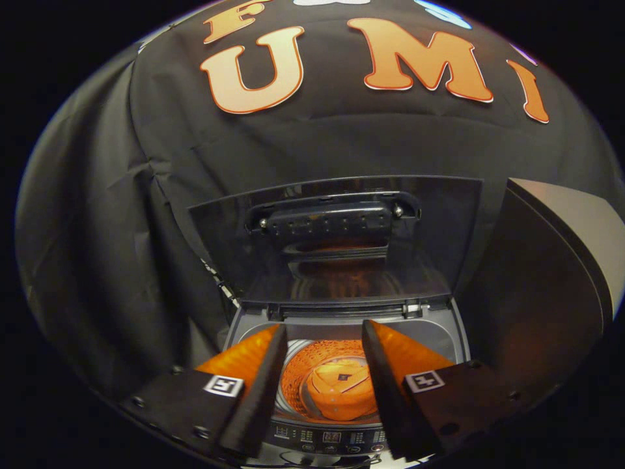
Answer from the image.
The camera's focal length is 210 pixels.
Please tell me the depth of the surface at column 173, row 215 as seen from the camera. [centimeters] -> 59.5 centimeters
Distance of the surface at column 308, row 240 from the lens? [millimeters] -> 225 millimeters
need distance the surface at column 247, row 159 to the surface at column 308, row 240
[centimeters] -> 45.0 centimeters
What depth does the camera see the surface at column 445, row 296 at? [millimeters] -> 253 millimeters
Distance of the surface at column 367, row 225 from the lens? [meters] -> 0.199 meters
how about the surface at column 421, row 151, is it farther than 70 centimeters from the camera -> no
